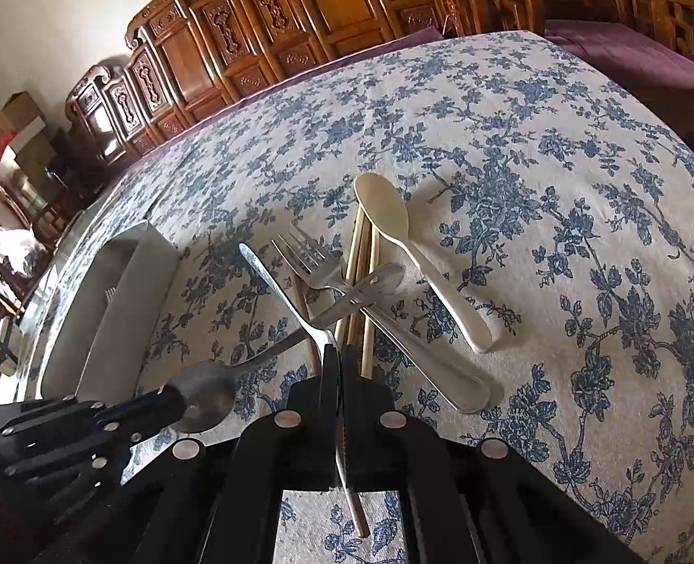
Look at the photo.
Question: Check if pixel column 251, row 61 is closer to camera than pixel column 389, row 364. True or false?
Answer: False.

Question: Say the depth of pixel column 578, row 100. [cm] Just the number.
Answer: 23.6

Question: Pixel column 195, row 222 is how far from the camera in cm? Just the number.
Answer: 35.1

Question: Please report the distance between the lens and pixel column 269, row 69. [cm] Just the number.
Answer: 106.1

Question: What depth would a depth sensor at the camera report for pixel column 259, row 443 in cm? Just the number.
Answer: 7.1

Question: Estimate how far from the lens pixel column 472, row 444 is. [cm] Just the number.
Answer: 12.8

